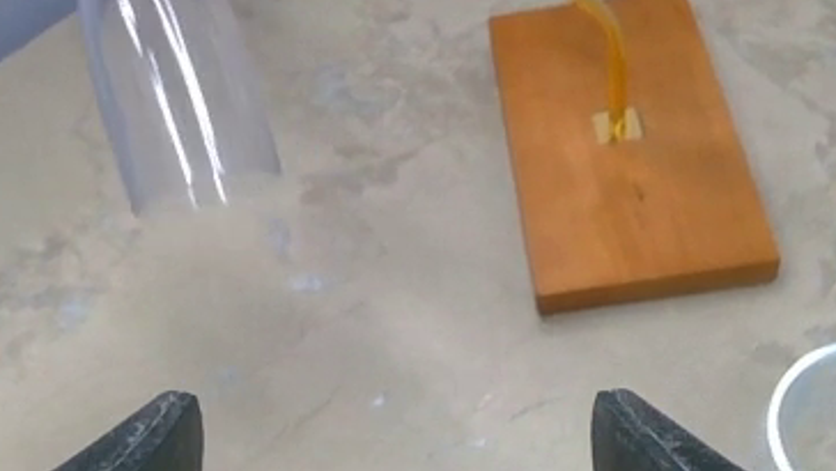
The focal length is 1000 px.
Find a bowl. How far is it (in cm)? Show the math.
Position in the image: (173, 63)
Edge pixels: (88, 58), (232, 13)
Span in pixels = √((232 - 88)² + (58 - 13)²) = 151 px
True span ≈ 5.1 cm
Distance = focal length × true span / span in pixels = 1000 × 5.1 / 151 = 33.8 cm
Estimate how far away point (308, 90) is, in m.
0.63
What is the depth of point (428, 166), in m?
0.58
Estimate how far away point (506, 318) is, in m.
0.51
